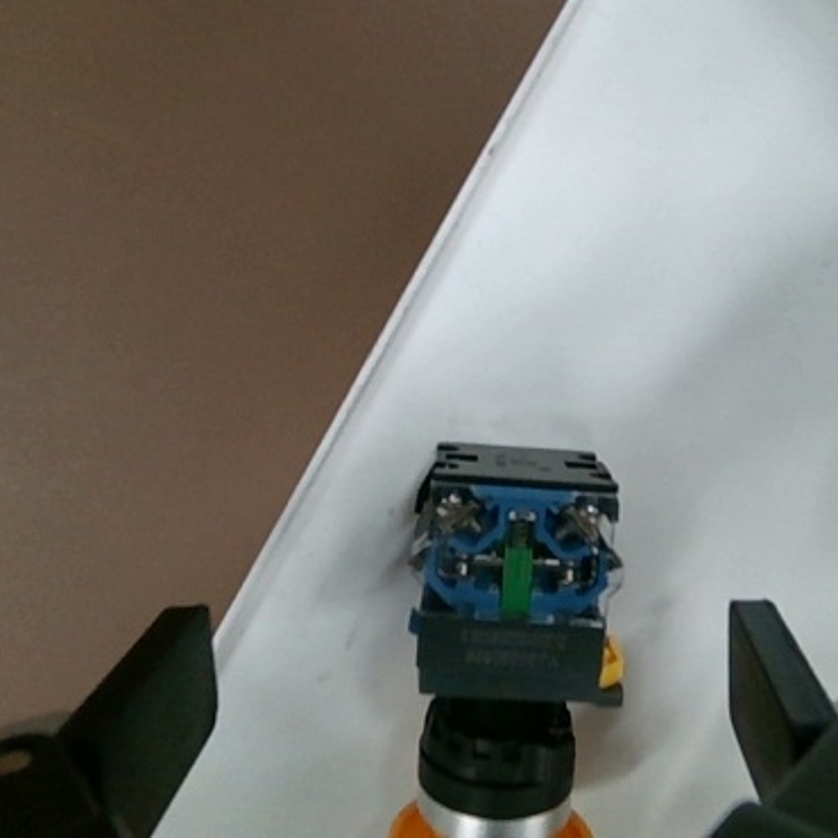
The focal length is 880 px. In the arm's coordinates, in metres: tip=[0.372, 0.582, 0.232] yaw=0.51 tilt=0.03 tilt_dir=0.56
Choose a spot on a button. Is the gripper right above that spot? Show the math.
Button: at (512, 626)
Where the gripper would land: (470, 616)
Error right in the image ≈ 0.008 m
Error up in the image ≈ 0.002 m
Image right, in the arm's axes = (cos(yaw), sin(yaw)) = (cos(0.51), sin(0.51)) = (0.873, 0.488)
Image up, in the arm's axes = (-sin(yaw), cos(yaw)) = (-0.488, 0.873)
Move = error right × image right + error up × image up = 0.008 × (0.873, 0.488) + 0.002 × (-0.488, 0.873) = (0.006, 0.006) m
Target = tip + move = (0.372, 0.582) + (0.006, 0.006) = (0.378, 0.588) m
Distance to move = √(0.006² + 0.006²) = 0.008 m
Lined up (within 0.02 m)? 0.008 < 0.02, so yes
